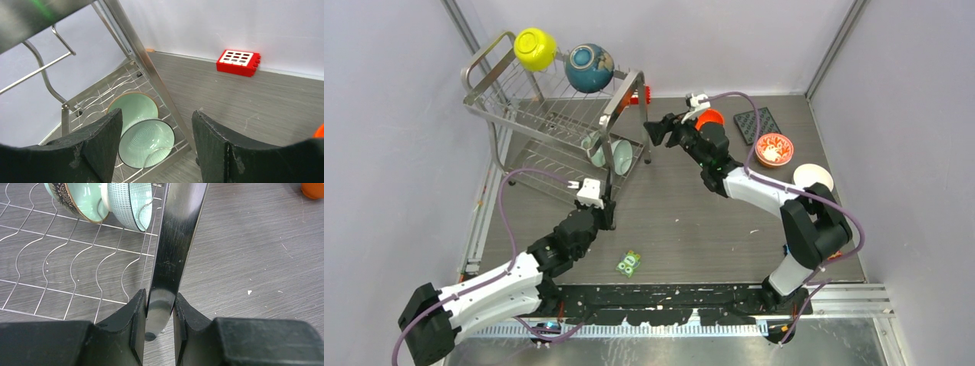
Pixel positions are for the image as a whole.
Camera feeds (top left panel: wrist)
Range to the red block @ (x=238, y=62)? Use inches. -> 17.4 in
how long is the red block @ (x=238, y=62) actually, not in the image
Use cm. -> 10.4 cm
